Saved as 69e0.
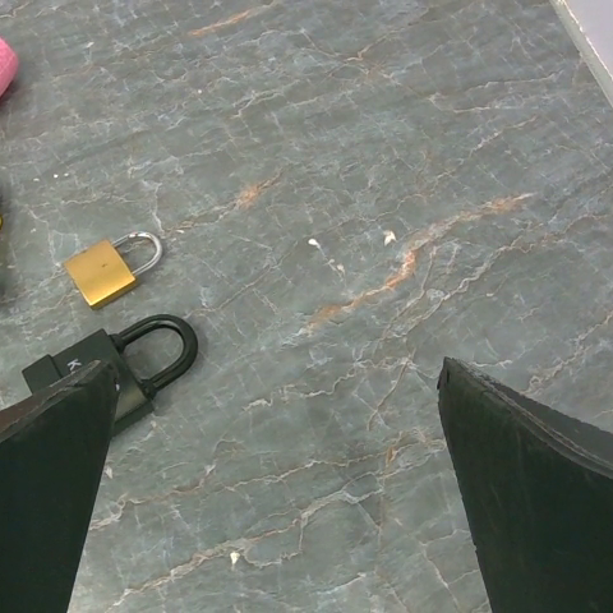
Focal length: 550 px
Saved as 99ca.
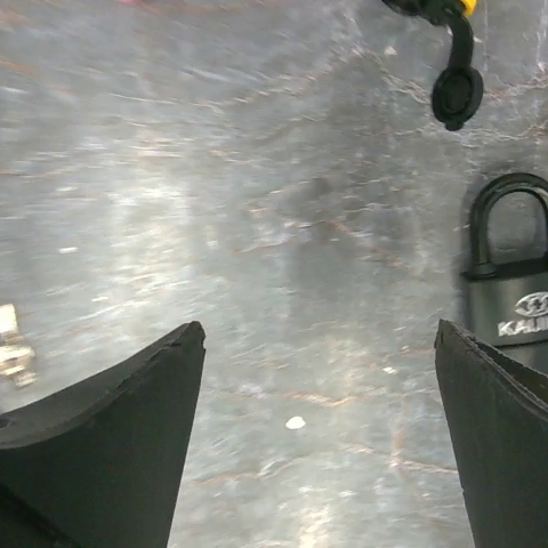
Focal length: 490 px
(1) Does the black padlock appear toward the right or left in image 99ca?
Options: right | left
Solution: right
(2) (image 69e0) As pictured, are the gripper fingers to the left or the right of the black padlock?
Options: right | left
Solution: right
